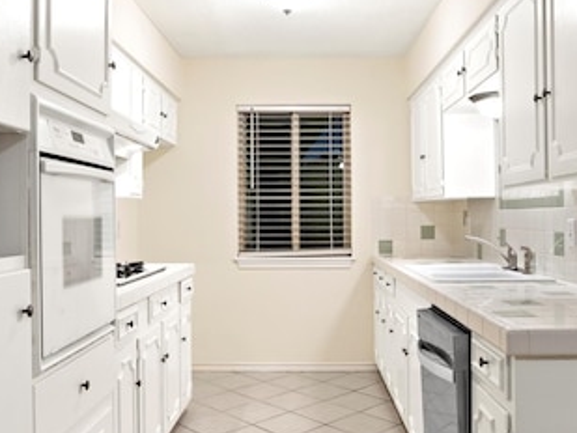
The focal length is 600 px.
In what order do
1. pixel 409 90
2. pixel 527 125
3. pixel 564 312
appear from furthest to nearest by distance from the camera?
pixel 409 90, pixel 527 125, pixel 564 312

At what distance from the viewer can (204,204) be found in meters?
4.87

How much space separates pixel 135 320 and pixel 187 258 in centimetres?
226

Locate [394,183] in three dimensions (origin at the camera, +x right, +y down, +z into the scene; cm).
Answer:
(87, -26, 482)

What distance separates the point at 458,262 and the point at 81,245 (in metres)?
2.68

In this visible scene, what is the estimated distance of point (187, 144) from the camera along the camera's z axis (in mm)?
4867

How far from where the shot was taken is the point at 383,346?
4150 millimetres

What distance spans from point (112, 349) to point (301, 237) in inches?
112

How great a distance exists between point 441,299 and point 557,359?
757mm

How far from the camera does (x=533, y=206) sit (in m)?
3.08

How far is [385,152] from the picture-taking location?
4.84 m

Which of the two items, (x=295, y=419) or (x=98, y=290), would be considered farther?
(x=295, y=419)

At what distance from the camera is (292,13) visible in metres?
3.84

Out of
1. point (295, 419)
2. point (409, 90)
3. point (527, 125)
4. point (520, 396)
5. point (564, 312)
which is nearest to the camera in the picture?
point (520, 396)

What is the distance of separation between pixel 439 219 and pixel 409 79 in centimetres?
112

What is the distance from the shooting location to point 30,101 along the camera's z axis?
63.5 inches

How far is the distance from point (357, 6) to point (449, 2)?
0.58 m

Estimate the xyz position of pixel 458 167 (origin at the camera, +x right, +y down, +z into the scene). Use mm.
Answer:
(1022, -296, 3560)

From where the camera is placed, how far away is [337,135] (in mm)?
4901

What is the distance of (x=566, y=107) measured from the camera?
1948mm

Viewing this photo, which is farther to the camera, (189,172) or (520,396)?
(189,172)

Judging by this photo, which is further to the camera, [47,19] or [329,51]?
[329,51]

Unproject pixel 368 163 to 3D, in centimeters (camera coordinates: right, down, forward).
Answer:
(66, -43, 485)
